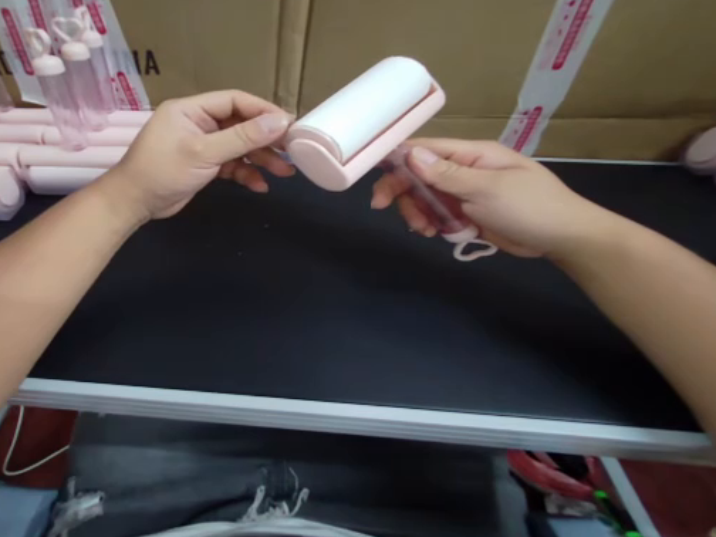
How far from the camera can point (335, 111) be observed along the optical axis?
10.09 inches

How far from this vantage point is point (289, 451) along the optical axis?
475 millimetres

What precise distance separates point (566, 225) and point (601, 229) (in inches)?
0.72

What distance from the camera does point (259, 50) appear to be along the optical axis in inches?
16.40

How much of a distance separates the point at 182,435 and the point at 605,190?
63.2cm

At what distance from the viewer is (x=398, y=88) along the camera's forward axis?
0.915 ft

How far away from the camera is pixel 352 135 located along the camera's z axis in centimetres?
26.2

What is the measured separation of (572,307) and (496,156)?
7.26 inches

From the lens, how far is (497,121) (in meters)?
0.542

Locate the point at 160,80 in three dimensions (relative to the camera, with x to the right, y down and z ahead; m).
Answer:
(-0.202, -0.264, 0.419)

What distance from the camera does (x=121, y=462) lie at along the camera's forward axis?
0.416m

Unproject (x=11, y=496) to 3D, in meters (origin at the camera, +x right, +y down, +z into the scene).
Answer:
(-0.309, 0.276, 0.362)

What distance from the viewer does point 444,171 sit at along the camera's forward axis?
292 millimetres

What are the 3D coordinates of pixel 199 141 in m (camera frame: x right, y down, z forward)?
(-0.087, -0.095, 0.233)

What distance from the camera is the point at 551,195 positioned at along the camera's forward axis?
0.959 ft
